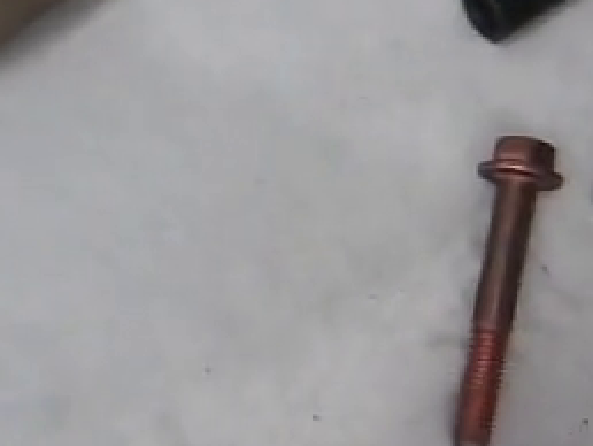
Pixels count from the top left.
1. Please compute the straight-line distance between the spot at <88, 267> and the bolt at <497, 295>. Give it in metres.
0.101 m
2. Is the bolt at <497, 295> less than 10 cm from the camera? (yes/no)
no
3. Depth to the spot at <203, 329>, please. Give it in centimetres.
27.9 cm
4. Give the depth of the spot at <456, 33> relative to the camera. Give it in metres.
0.304 m
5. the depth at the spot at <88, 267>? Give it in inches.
11.1 in
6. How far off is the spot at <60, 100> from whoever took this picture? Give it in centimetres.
29.2 cm
